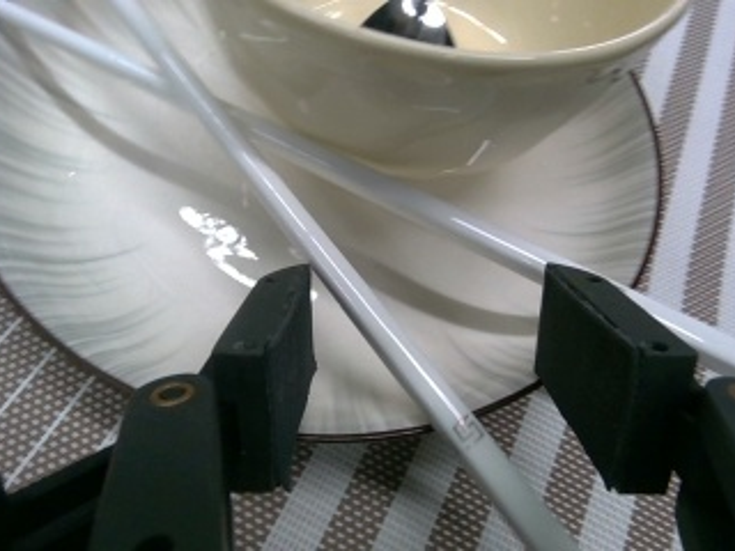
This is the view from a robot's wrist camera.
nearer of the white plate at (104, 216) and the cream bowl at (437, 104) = the cream bowl
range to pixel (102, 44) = 13.6cm
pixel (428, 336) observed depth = 13.0cm
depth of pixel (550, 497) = 12.4cm
